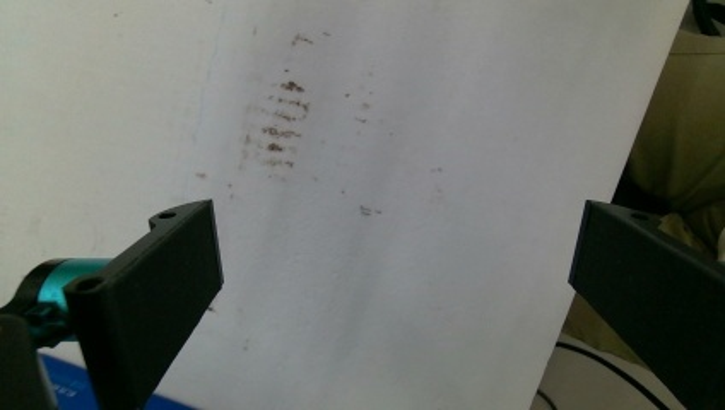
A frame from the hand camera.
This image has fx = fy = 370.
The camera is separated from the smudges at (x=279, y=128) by 27.0 cm.
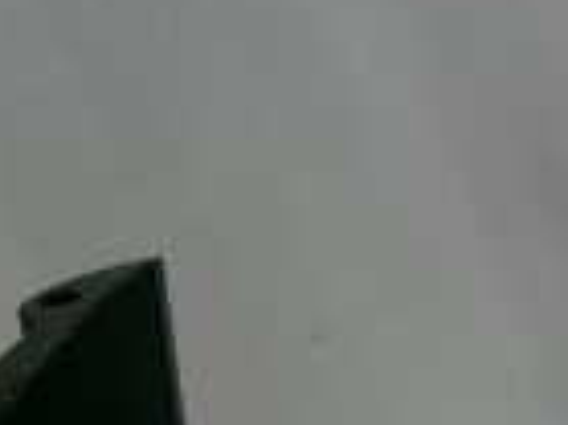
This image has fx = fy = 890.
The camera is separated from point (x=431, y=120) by 23.2 cm.
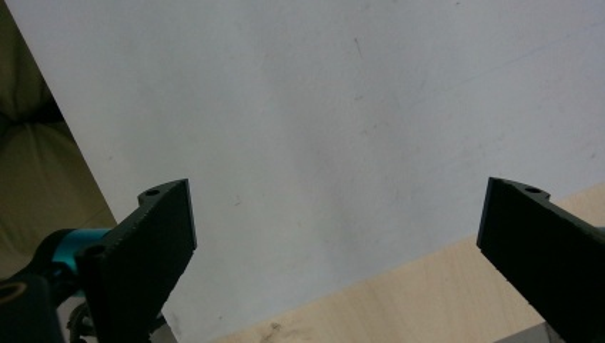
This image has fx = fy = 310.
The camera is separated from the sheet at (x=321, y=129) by 24.8 cm.
